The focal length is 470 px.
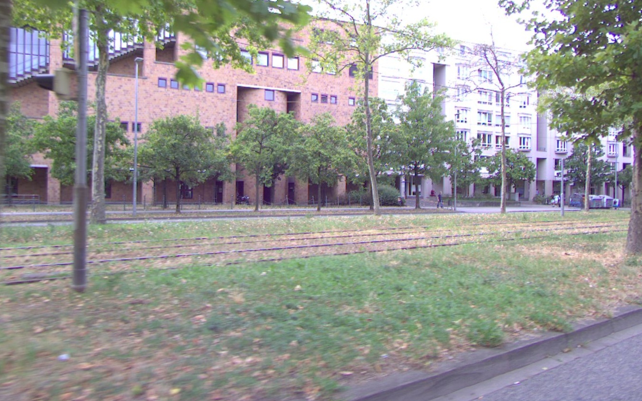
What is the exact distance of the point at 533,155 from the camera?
71.0m

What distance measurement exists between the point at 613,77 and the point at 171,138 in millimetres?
21637

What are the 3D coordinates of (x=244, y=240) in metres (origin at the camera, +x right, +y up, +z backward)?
(-1.92, -0.96, -11.48)

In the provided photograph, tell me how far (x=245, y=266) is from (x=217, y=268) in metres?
0.45

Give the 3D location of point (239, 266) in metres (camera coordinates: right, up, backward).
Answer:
(-1.30, -1.00, -7.29)

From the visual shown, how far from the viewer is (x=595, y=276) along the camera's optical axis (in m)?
7.02

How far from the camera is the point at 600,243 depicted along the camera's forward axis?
1117 cm

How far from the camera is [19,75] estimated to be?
40105 millimetres

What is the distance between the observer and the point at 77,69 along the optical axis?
544 cm

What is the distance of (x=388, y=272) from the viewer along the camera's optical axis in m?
7.11

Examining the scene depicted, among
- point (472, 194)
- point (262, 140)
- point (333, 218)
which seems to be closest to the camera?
point (333, 218)

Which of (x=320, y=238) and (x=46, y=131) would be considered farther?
(x=46, y=131)

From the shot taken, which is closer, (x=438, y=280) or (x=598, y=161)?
(x=438, y=280)

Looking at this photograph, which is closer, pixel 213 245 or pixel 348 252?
pixel 348 252

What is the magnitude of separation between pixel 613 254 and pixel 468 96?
186 feet

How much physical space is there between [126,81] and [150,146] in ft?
68.7

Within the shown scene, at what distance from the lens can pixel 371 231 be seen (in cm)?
1486

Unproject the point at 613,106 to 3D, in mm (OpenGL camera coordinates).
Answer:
(5466, 1703, -9321)

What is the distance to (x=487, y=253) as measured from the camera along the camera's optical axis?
910 cm

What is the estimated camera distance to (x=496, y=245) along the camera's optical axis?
1076cm

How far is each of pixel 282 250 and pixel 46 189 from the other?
126 ft

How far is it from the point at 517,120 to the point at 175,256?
217 ft

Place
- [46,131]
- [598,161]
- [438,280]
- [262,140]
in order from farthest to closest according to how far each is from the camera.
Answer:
[598,161] → [262,140] → [46,131] → [438,280]
